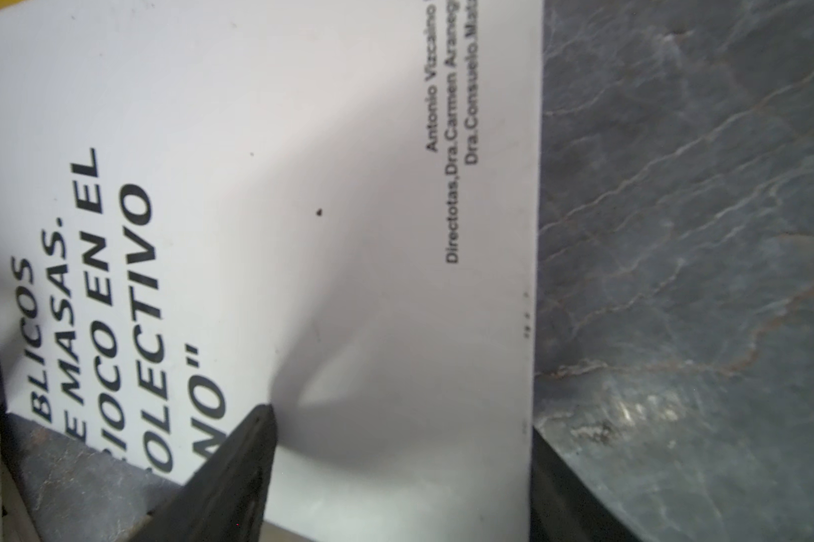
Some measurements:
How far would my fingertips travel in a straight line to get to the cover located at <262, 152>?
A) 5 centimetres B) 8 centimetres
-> B
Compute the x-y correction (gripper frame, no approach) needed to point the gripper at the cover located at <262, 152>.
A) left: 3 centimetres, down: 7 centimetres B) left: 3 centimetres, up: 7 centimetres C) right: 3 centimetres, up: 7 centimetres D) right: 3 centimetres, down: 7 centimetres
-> B
